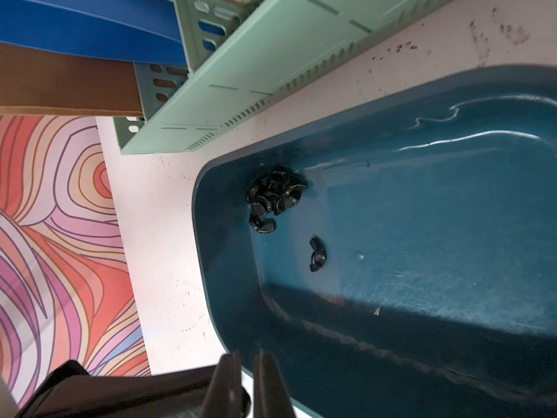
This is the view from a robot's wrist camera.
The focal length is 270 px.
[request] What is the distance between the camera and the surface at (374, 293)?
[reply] 8.1 inches.
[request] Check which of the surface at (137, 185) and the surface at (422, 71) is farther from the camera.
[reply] The surface at (137, 185).
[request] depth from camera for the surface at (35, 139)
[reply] Roughly 21.4 inches from the viewpoint.
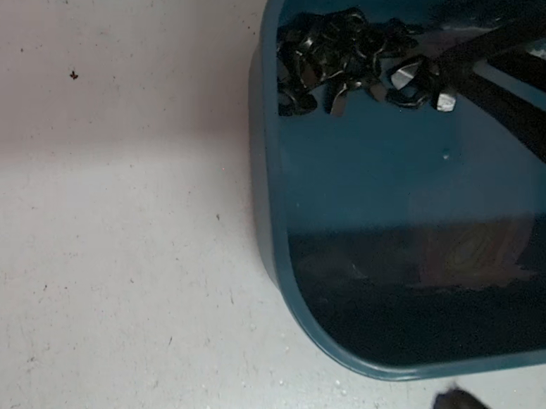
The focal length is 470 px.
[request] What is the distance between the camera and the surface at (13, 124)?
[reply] 7.9 inches.
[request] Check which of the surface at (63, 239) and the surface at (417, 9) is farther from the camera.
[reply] The surface at (417, 9).
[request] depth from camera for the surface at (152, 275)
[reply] Roughly 8.8 inches from the viewpoint.
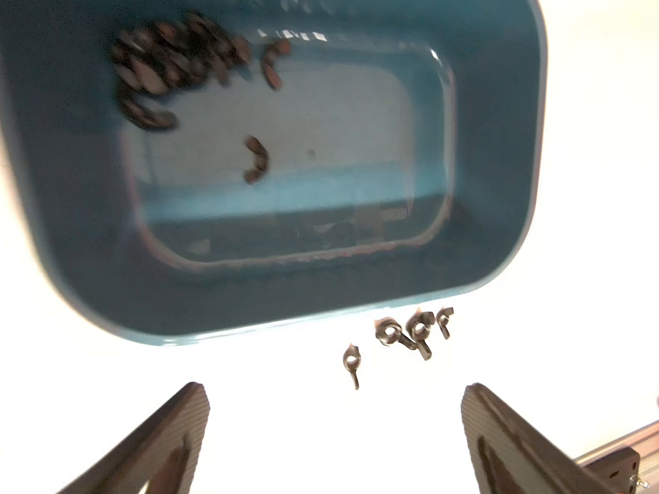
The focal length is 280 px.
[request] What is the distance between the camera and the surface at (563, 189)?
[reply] 9.7 inches.
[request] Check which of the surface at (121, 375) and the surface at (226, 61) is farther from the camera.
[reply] The surface at (121, 375).
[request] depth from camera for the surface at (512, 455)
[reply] Roughly 2.7 inches from the viewpoint.
